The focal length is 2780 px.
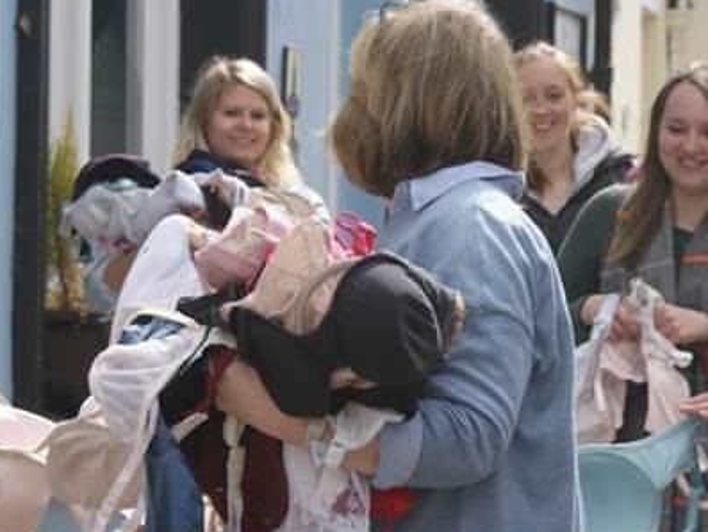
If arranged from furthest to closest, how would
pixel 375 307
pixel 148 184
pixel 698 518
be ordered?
pixel 148 184 > pixel 698 518 > pixel 375 307

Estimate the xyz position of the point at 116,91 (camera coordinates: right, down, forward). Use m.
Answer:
(-0.80, -0.58, 9.33)

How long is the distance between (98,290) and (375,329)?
128 inches

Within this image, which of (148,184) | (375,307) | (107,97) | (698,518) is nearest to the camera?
(375,307)

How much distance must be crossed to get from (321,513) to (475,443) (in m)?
0.24

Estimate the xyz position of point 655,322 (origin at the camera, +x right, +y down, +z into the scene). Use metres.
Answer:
(0.63, 0.12, 5.84)

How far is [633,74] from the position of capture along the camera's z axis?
61.9 feet

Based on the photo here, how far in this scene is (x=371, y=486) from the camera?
3.90 m

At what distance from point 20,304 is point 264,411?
4.03 metres

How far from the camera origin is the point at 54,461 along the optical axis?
3959 millimetres

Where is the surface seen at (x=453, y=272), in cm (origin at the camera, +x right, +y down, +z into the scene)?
(14, 1, 394)

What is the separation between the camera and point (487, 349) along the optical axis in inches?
153

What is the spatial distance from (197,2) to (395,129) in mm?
5517

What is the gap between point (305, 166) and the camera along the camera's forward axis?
1029cm

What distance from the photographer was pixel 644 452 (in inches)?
202

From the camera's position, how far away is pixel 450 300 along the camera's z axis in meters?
3.79

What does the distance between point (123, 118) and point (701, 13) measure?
16.6 m

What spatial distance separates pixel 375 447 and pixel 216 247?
0.38m

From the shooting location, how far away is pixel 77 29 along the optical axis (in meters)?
8.86

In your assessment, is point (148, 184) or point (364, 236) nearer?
point (364, 236)

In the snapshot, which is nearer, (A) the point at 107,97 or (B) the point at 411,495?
(B) the point at 411,495

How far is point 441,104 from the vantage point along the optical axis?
4.07 metres

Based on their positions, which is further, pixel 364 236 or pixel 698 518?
pixel 698 518
